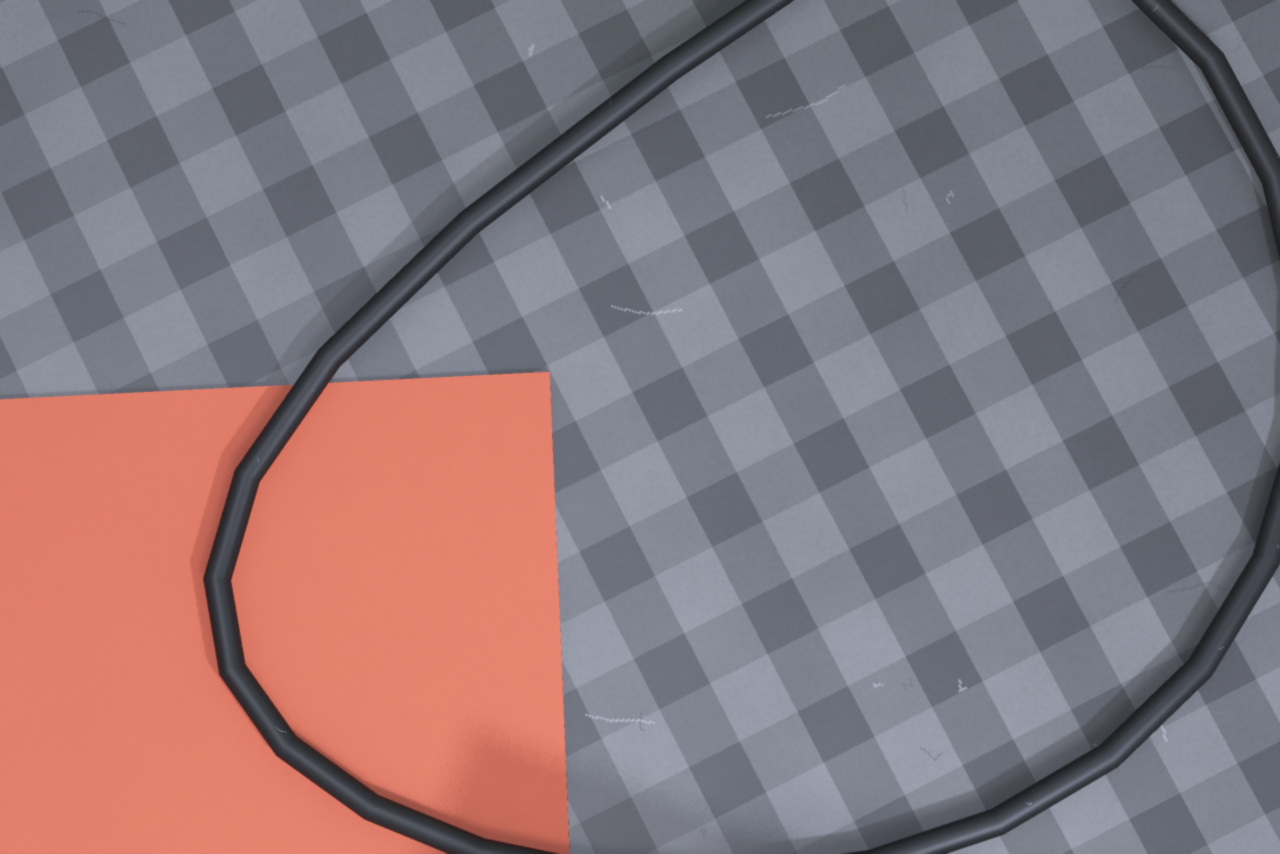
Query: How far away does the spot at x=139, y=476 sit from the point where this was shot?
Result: Approximately 53.5cm
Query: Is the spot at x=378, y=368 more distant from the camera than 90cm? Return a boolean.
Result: False
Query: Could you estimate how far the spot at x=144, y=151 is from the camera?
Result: Approximately 54.7cm
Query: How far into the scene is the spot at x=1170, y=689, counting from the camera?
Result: Approximately 52.0cm
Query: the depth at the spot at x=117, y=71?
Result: Approximately 55.0cm
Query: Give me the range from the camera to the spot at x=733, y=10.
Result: Approximately 54.4cm
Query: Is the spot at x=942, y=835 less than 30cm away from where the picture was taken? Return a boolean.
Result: False
